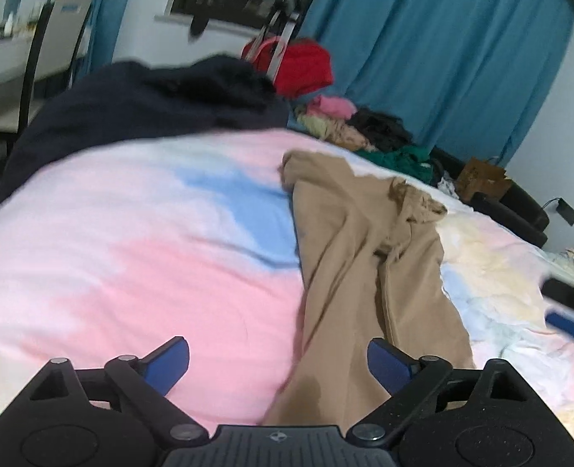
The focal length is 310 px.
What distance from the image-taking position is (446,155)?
171.0cm

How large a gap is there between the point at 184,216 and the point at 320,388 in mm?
217

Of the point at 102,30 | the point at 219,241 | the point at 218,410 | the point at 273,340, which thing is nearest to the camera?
the point at 218,410

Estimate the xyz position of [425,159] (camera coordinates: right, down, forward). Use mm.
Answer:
(658, -361, 1349)

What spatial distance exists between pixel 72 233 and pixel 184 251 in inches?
4.84

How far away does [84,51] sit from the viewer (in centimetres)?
122.1

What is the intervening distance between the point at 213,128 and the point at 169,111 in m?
0.10

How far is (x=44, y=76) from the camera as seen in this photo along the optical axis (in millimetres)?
842

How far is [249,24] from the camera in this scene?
4.738ft

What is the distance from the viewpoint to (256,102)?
555mm

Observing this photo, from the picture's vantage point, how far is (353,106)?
4.848 ft

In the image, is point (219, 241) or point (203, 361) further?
point (219, 241)

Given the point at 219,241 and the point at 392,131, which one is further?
the point at 392,131

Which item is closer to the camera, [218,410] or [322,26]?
[218,410]

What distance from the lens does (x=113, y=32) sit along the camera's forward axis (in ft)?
4.27

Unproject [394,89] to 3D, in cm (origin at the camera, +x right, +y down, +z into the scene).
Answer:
(59.7, -81.2, 152.2)

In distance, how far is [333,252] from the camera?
0.30 meters

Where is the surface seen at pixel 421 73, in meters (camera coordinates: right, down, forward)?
(0.760, -0.917, 1.469)

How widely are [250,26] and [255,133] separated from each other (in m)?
1.32

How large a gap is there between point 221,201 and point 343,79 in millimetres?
1404

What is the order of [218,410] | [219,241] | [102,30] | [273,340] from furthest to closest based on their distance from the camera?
[102,30] > [219,241] > [273,340] > [218,410]

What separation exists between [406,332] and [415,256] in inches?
4.67

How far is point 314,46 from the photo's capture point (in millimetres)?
1121
